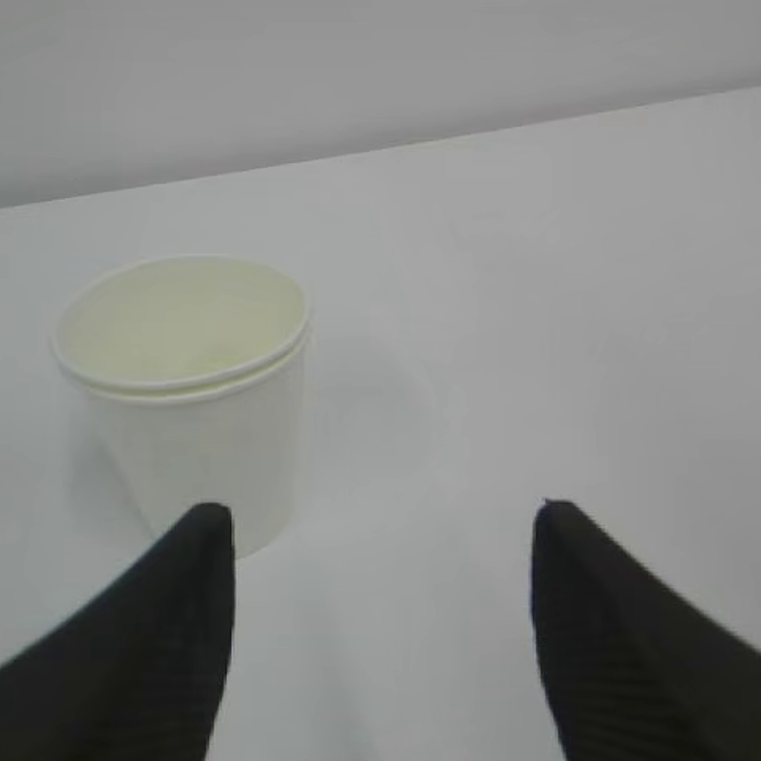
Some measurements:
* **the paper cup lateral side relative to the gripper:** left
* **the paper cup along-axis offset from the gripper tips:** 15 cm
